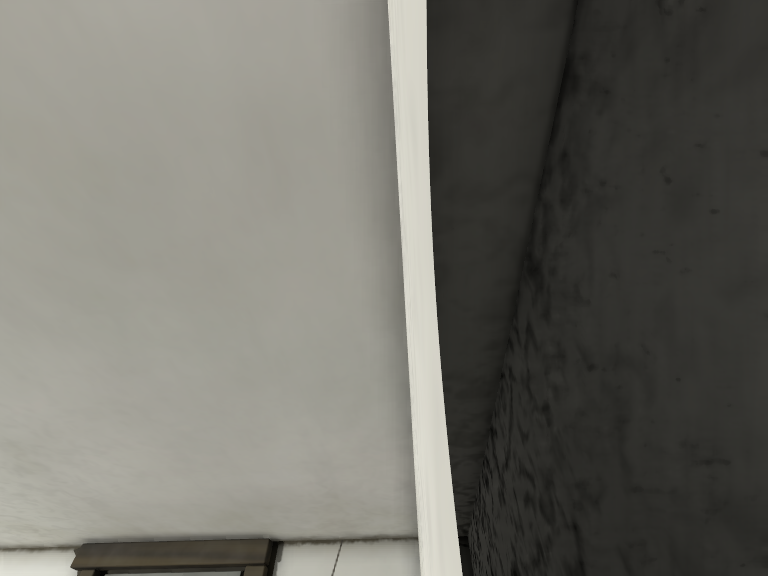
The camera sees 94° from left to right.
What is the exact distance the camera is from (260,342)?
358 millimetres

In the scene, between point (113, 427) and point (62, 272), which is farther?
point (113, 427)

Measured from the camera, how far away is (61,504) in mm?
623

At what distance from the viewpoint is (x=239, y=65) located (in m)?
0.21

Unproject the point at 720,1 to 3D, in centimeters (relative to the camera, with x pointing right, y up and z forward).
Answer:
(10.2, 8.7, 10.9)

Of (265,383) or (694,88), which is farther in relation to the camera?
(265,383)

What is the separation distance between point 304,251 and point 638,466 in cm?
24.6

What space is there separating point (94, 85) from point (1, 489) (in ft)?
2.40

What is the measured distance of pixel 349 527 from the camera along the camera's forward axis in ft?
2.29

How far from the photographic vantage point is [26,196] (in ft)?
0.85

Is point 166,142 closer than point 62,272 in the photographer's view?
Yes

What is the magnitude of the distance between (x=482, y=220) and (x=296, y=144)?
0.14 meters

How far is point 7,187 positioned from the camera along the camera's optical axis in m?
0.26

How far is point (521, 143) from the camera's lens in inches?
9.27

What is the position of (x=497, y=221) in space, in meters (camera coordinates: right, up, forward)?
(0.086, 0.050, 0.272)

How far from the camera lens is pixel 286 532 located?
71.5 cm

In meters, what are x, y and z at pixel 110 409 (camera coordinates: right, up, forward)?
(-0.331, -0.147, 0.435)

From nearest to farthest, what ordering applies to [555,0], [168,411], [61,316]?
[555,0] → [61,316] → [168,411]

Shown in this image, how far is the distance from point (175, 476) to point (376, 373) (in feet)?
1.32

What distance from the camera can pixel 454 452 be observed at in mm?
504

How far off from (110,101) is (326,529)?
0.76 m

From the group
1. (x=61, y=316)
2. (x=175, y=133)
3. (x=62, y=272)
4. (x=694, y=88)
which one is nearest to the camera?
(x=694, y=88)

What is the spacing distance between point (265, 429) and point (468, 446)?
0.896 ft
